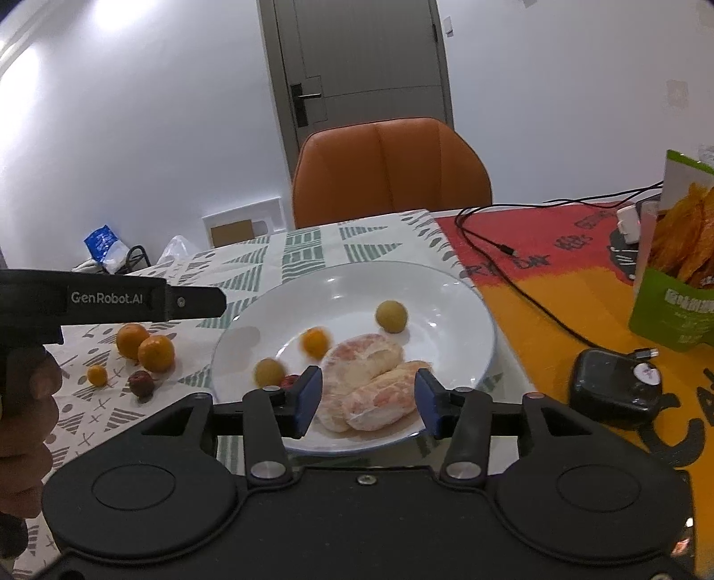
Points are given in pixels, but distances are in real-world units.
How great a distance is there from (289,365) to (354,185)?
0.534 meters

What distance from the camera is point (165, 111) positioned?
1.246 meters

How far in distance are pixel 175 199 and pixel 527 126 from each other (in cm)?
162.7

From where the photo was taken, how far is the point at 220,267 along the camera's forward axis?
440 millimetres

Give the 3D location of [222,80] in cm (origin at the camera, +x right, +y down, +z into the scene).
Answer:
(-68.5, -101.9, 123.0)

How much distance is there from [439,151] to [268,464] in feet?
2.424

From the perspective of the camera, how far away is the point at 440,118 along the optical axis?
4.701 ft

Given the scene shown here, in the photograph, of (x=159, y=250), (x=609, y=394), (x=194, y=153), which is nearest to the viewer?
(x=609, y=394)

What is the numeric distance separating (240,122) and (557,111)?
1341mm

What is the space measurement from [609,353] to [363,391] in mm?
163

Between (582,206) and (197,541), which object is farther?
(582,206)

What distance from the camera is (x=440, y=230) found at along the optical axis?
1.337 ft

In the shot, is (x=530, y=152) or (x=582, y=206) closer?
(x=582, y=206)

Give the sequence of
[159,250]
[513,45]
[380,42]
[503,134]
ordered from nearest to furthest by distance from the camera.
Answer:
[513,45] → [503,134] → [380,42] → [159,250]

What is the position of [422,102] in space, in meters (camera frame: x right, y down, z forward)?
(0.269, -0.917, 1.388)

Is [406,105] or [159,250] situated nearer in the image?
[406,105]

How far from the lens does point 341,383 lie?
0.197 metres

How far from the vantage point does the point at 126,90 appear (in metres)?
1.131

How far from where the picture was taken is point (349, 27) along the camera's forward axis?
1.175 m

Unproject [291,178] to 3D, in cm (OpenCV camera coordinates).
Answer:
(-36.4, -56.1, 152.2)

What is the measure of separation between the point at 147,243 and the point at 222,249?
4.773 ft

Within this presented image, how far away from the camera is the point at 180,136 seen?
1.327 metres

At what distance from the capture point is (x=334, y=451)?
0.468 feet
